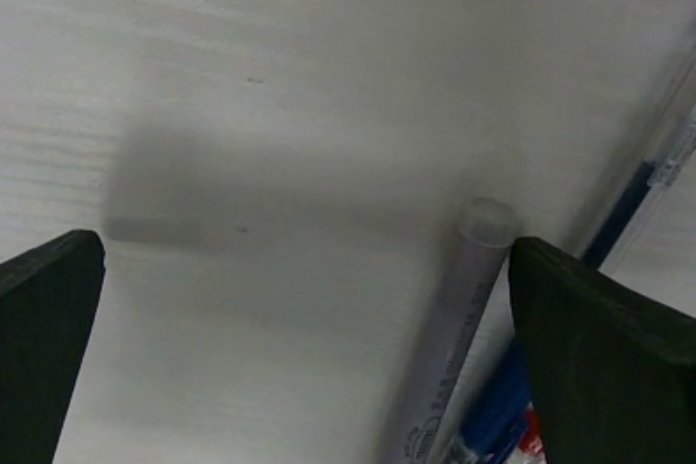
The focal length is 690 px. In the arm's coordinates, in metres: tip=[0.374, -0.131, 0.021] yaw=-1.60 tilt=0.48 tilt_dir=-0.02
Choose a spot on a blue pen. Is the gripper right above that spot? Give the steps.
Blue pen: at (493, 429)
Going straight down, the gripper lands at: (302, 243)
Error right in the image ≈ 0.045 m
Error up in the image ≈ -0.046 m
Image right, in the arm's axes = (cos(yaw), sin(yaw)) = (cos(-1.60), sin(-1.60)) = (-0.029, -1.000)
Image up, in the arm's axes = (-sin(yaw), cos(yaw)) = (1.000, -0.029)
Move = error right × image right + error up × image up = 0.045 × (-0.029, -1.000) + (-0.046) × (1.000, -0.029) = (-0.047, -0.044) m
New position = tip + move = (0.374, -0.131) + (-0.047, -0.044) = (0.327, -0.175) m
Distance to move = √((-0.047)² + (-0.044)²) = 0.064 m
Lined up (within 0.02 m)? 0.064 ≥ 0.02, so no
